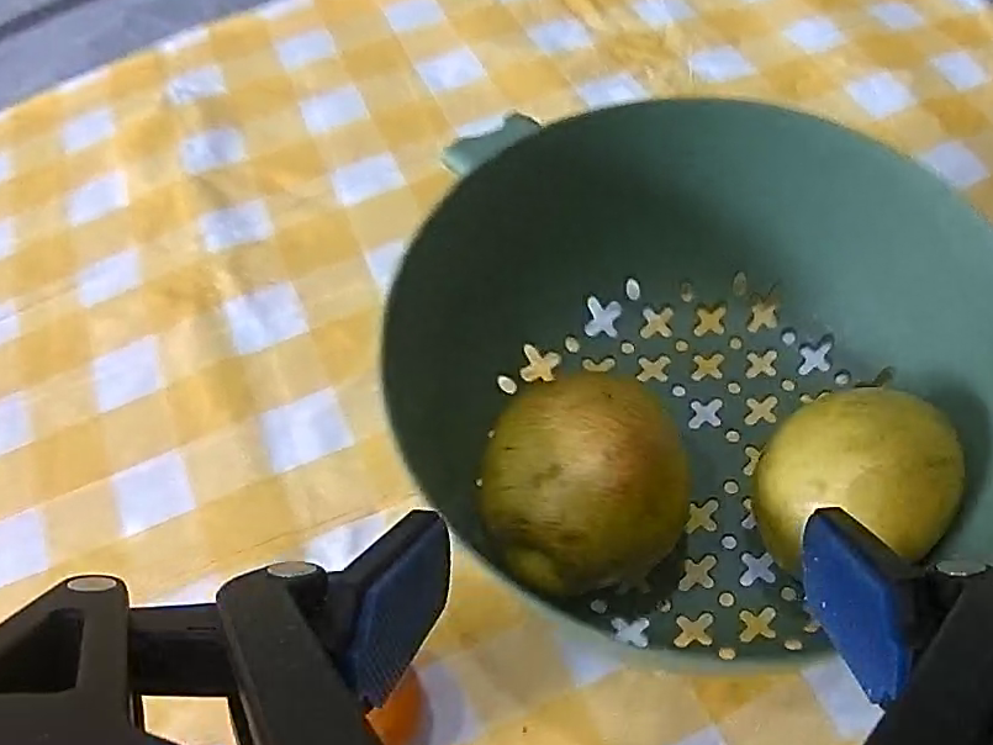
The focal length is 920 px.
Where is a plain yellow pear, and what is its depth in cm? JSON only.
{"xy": [867, 468], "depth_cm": 25.3}
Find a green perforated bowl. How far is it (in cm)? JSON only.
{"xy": [919, 251], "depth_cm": 30.9}
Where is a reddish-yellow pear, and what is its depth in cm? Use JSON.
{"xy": [584, 482], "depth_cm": 24.9}
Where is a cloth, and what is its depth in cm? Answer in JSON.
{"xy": [63, 286], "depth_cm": 35.4}
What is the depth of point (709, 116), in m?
0.32
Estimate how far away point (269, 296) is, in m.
0.36
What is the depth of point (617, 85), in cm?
44.3
